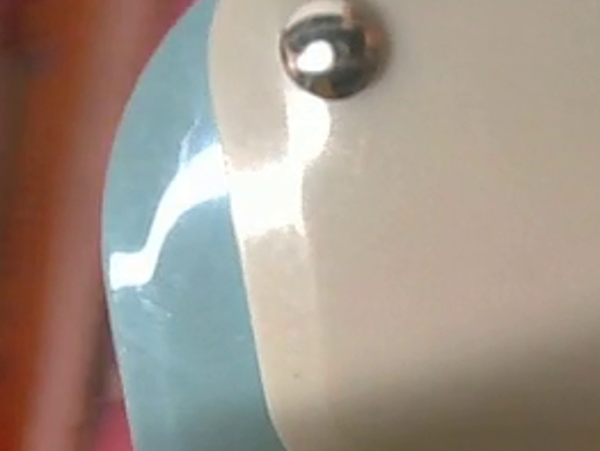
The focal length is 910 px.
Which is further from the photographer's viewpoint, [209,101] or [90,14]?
[90,14]

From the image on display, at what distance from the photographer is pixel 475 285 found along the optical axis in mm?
62

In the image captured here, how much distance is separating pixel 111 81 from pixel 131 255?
274 mm

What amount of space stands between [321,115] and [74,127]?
28.7 cm

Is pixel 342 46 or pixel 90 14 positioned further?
pixel 90 14

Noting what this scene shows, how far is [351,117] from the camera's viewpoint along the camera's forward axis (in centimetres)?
6.3

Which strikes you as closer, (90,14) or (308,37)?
(308,37)

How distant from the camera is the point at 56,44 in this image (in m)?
0.347

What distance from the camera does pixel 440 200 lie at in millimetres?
62

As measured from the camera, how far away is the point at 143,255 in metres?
0.071

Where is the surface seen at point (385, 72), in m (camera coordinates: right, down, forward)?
(0.006, -0.010, 0.062)

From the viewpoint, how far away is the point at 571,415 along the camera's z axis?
6.1 cm

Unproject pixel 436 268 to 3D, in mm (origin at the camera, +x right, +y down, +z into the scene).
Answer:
(10, 3, 63)

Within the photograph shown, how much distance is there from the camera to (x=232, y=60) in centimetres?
6.5

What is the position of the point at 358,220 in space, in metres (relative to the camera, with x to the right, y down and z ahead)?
(0.004, 0.000, 0.064)

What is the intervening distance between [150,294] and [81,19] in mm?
290

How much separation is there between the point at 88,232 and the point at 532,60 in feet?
0.925

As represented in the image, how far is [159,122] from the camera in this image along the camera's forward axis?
70 millimetres

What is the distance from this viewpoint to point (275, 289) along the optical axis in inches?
2.60

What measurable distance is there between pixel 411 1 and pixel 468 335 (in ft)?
0.075

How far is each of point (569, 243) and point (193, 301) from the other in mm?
28
